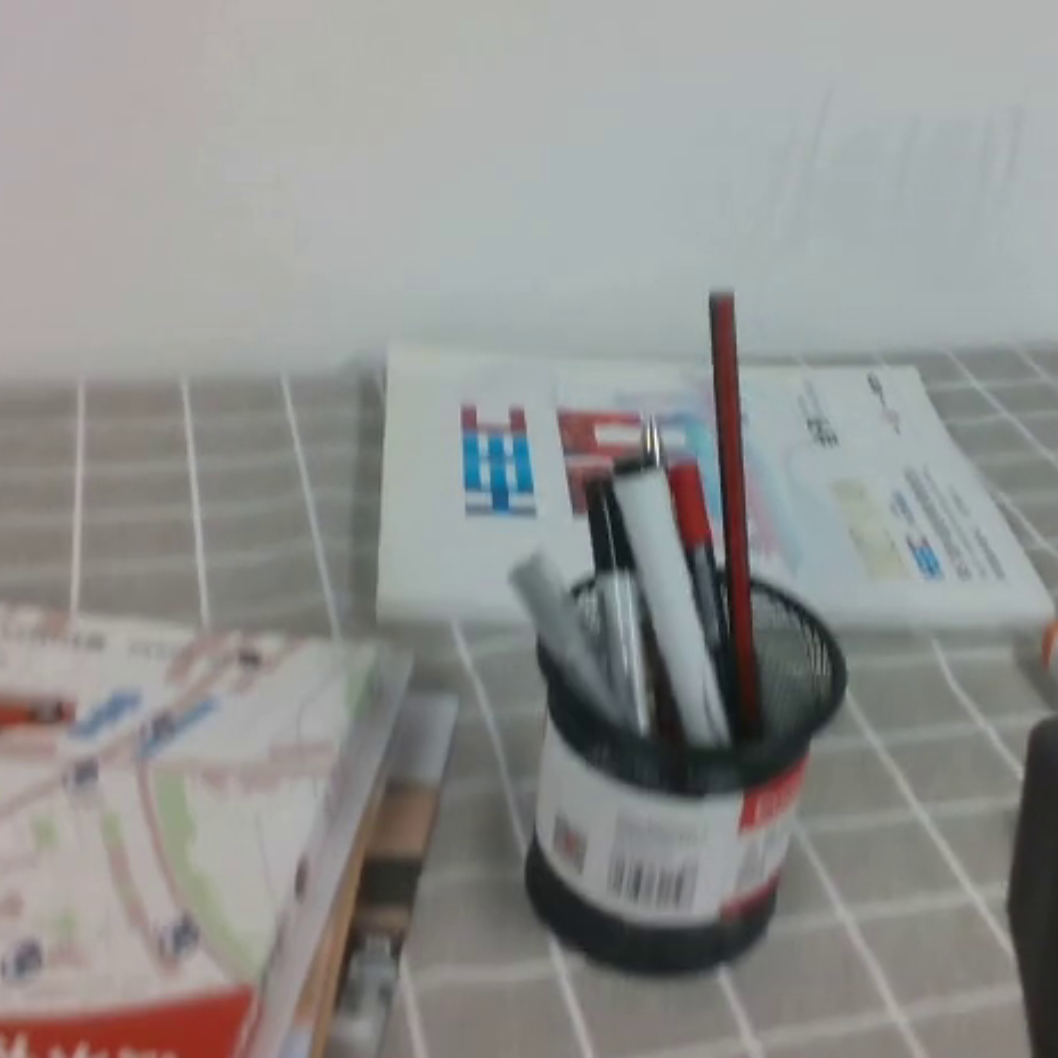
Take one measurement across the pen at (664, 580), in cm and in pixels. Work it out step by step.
Real size ~ 8.3 cm
Edges: (634, 460), (705, 743)
Apparent size = sqrt((705 - 634)**2 + (743 - 460)**2) = 292 px
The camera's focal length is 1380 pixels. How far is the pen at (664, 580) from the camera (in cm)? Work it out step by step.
Distance = focal length * real size / apparent size = 1380 * 8.3 / 292 = 39.2 cm
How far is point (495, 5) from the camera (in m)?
0.630
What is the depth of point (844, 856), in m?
0.459
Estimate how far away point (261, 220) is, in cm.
66.5
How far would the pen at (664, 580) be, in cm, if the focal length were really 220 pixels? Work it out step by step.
Distance = focal length * real size / apparent size = 220 * 8.3 / 292 = 6.3 cm
